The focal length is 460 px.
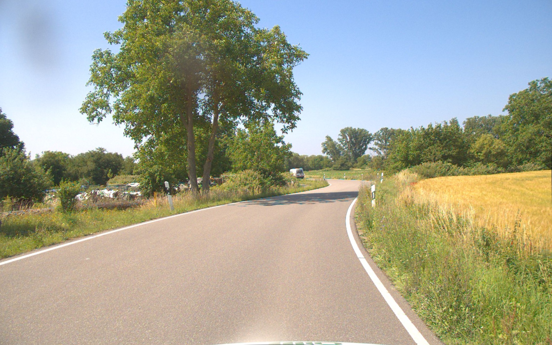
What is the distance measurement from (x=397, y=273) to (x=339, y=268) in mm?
894

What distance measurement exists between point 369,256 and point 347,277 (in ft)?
5.58

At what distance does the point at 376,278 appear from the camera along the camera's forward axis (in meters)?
6.77

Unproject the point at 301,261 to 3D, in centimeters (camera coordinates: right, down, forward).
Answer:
(37, 149, 796)

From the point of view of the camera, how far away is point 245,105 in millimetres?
29951

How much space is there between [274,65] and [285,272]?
19.4 meters

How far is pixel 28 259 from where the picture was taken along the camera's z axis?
7.51m

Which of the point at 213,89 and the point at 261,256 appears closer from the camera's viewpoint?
the point at 261,256

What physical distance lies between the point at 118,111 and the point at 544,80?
67510 mm

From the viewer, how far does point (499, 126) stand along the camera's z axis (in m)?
74.8

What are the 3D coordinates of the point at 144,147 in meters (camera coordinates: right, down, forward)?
(-8.00, -1.23, 27.36)

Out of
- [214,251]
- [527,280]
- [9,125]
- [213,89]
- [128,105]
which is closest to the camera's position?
[527,280]

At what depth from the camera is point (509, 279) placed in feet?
18.6

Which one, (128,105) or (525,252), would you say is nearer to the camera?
(525,252)

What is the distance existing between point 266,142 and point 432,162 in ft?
62.0

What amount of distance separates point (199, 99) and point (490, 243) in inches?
863

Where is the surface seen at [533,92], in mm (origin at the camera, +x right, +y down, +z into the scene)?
(36720, -10687, 67456)

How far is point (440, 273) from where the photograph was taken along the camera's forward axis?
201 inches

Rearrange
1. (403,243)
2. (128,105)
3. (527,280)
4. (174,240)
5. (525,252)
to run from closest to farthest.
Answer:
(527,280), (403,243), (525,252), (174,240), (128,105)

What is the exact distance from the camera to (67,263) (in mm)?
7382

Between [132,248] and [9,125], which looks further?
[9,125]

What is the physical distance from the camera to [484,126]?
206 ft

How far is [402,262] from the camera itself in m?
7.04
